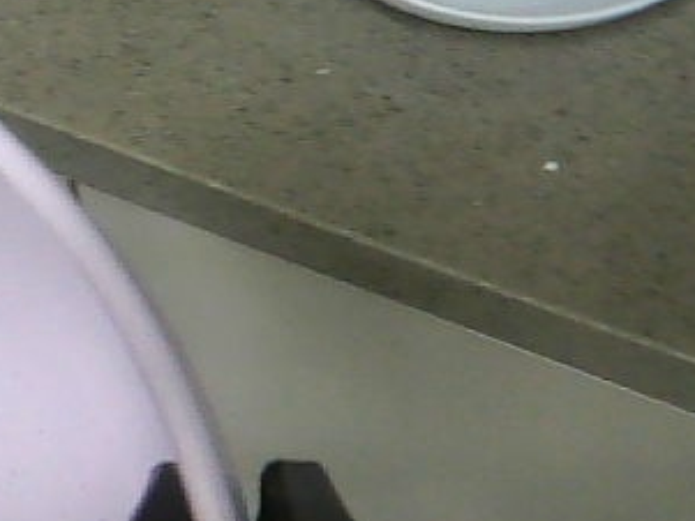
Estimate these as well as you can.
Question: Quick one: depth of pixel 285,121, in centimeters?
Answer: 43.4 cm

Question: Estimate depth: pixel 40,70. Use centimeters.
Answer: 43.4 cm

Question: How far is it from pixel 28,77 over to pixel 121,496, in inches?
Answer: 12.8 in

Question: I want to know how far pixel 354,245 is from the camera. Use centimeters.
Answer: 41.1 cm

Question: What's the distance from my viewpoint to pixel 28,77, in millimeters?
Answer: 432 mm

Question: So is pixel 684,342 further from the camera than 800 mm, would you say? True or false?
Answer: false

